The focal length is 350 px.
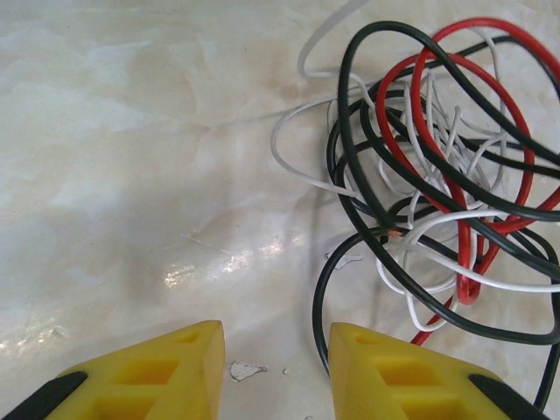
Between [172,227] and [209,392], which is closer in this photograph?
[209,392]

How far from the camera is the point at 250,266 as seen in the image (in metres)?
0.115

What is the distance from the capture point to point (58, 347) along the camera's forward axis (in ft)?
0.292

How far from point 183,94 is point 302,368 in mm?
101

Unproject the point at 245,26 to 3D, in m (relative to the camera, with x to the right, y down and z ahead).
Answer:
(-0.011, -0.072, 0.133)

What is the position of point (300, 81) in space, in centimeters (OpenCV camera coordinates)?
(1.1, -5.3, 13.9)

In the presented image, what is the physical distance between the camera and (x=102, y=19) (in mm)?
110

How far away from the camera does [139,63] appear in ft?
0.370

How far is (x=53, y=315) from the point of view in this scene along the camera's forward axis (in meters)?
0.090

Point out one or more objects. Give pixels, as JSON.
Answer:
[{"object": "cables", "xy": [437, 201]}]

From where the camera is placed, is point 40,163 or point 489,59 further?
point 489,59

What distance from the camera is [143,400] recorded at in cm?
5.9

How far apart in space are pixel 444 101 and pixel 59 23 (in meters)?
0.168

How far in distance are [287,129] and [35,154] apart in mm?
82

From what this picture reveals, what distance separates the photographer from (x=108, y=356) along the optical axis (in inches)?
2.78

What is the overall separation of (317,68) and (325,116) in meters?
0.022

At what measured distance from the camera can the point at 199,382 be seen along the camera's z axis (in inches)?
2.66

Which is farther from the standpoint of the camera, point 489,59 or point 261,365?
point 489,59
